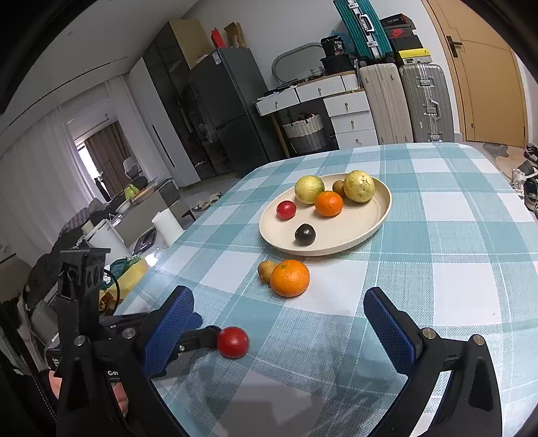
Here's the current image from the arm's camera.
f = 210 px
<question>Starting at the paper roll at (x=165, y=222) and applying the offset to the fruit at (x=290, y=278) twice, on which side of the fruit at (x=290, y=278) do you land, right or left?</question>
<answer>right</answer>
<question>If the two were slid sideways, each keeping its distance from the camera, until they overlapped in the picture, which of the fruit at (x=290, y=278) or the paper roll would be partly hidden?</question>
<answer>the paper roll</answer>
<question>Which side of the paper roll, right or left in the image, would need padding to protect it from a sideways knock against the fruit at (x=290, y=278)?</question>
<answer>right</answer>
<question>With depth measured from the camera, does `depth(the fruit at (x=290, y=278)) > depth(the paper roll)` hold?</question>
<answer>no</answer>
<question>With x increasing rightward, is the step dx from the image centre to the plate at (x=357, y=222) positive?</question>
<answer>yes</answer>
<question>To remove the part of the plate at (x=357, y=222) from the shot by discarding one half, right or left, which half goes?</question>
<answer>right</answer>
